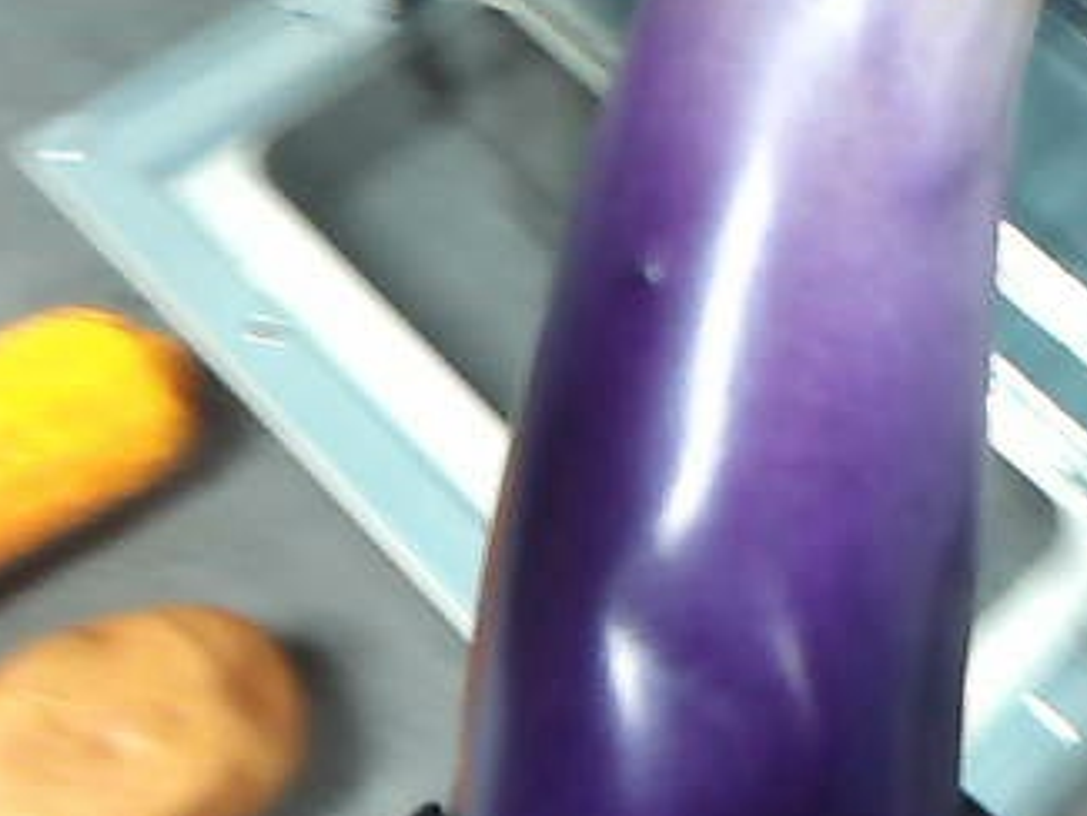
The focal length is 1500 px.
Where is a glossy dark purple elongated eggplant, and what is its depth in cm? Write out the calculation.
Pixel: (744, 560)
Edges: (510, 464), (976, 504)
Size in the image = √((976 − 510)² + (504 − 464)²) = 468 px
Real size ≈ 3.0 cm
Depth = focal length × real size / size in the image = 1500 × 3.0 / 468 = 9.6 cm
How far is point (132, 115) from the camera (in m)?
0.41
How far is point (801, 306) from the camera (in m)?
0.09
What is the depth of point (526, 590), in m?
0.09
